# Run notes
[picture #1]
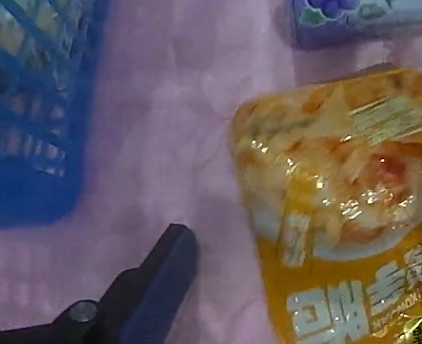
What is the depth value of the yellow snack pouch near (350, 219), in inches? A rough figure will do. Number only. 4
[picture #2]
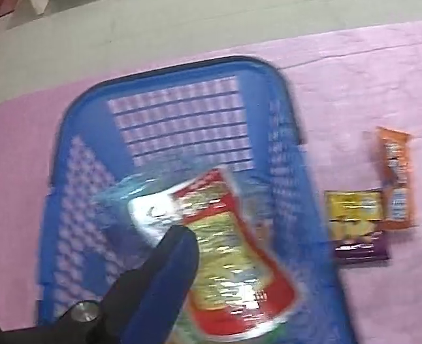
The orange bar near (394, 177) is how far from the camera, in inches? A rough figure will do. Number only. 13
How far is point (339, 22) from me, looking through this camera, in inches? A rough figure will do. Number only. 46
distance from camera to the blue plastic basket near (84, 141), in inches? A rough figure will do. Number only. 13
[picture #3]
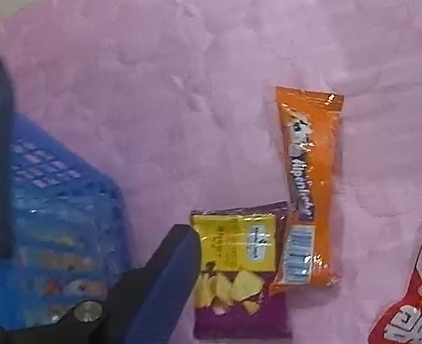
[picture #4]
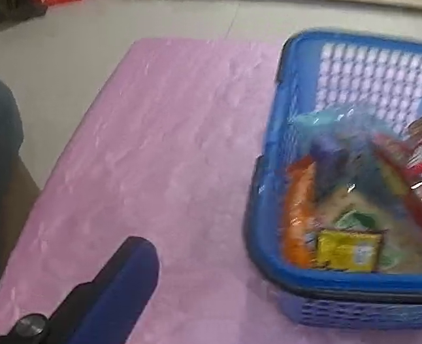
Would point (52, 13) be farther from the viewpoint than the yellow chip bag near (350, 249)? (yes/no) Yes
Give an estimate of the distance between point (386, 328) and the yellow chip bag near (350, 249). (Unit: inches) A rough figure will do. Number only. 3
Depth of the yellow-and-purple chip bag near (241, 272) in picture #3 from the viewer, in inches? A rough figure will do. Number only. 8
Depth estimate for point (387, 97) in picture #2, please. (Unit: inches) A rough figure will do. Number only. 16
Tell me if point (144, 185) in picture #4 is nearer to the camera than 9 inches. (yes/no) No
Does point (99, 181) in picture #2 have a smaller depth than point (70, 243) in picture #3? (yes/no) No
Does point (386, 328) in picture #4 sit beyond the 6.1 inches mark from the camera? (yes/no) Yes
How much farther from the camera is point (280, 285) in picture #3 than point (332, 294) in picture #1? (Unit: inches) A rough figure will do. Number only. 4
